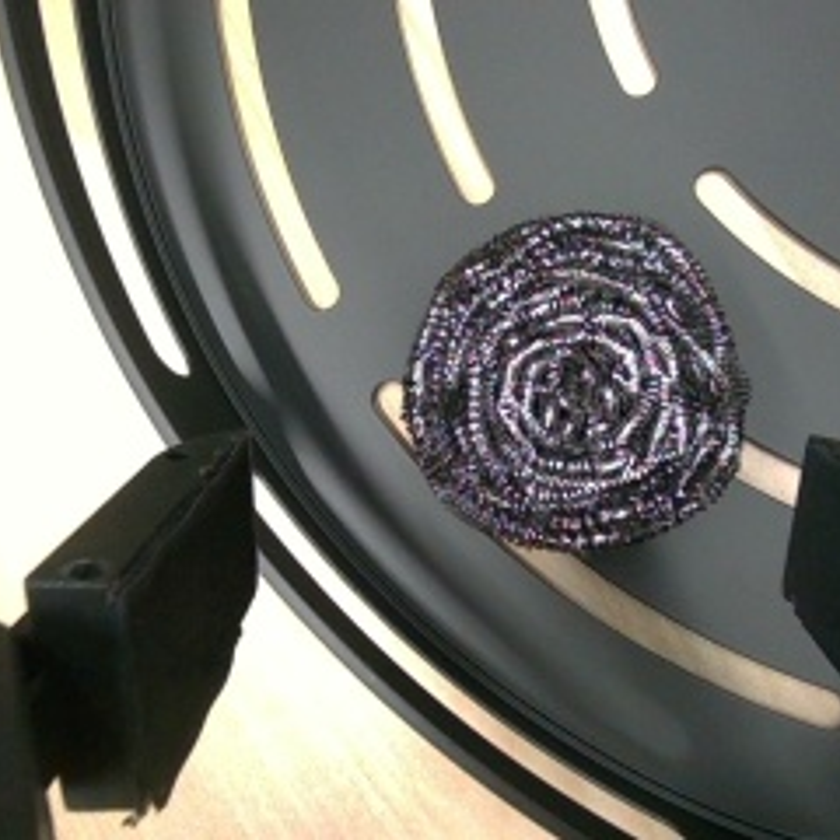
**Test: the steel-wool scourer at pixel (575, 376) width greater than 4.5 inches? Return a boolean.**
False

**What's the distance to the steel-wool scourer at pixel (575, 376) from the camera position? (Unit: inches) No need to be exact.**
Roughly 5 inches.

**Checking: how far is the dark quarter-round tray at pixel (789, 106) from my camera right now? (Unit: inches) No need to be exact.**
Roughly 6 inches from the viewpoint.

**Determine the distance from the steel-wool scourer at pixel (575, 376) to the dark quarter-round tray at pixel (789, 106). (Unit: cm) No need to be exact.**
The distance is about 8 centimetres.

